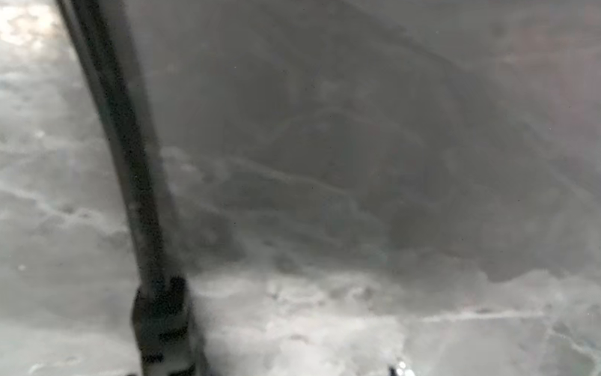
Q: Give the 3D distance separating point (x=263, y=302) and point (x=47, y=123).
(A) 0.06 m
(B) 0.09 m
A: A
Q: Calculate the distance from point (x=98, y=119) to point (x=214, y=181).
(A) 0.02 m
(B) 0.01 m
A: A
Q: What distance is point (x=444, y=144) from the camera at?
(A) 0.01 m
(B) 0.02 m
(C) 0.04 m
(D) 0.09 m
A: D
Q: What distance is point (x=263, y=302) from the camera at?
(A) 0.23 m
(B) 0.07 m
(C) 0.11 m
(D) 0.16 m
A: C
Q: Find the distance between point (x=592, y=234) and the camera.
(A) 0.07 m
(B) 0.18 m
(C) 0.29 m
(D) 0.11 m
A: D
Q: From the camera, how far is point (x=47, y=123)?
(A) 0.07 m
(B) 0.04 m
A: A
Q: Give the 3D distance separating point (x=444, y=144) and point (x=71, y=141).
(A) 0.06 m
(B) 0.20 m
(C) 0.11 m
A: A
